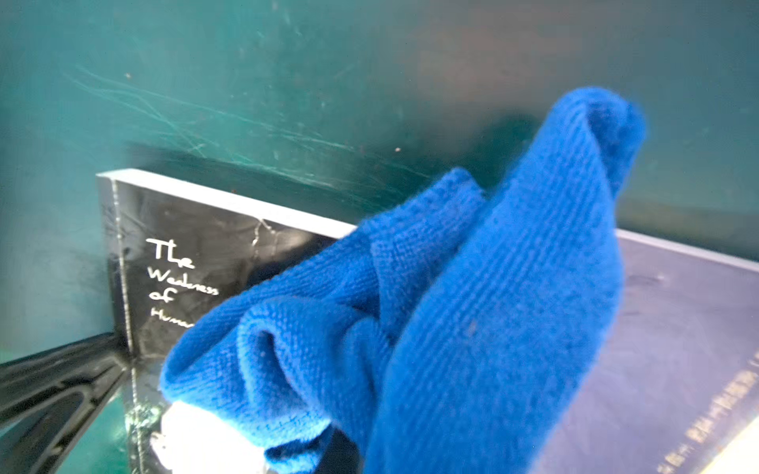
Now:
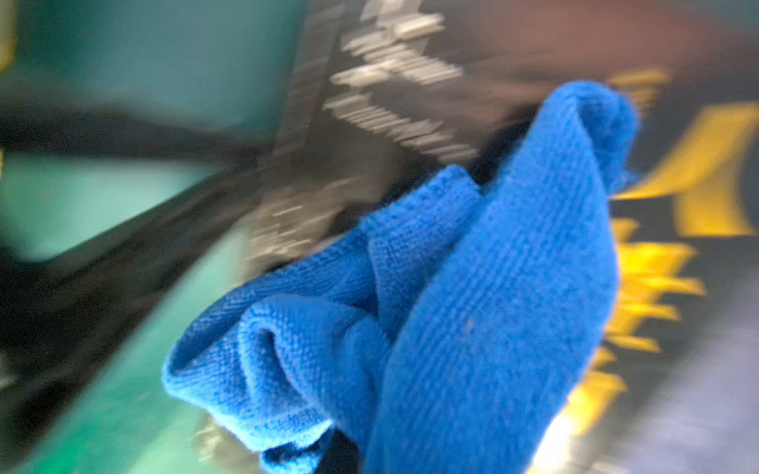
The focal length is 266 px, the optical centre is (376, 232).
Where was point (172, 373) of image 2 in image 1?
moved
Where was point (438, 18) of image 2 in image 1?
[190, 262]
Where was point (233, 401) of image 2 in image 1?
moved
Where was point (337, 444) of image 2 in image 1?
on the gripper
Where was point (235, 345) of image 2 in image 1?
moved
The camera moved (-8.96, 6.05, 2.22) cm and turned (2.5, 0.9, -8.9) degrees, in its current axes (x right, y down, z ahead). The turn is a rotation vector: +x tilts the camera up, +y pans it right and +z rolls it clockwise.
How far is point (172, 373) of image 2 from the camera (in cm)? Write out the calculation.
Same point in image 1: it moved, so can't triangulate
Depth by eye ~ 8.7 cm
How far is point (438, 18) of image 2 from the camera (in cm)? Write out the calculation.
Same point in image 1: (190, 262)
Lens distortion: small, but non-square pixels can throw off triangulation
Depth by eye ~ 7.5 cm
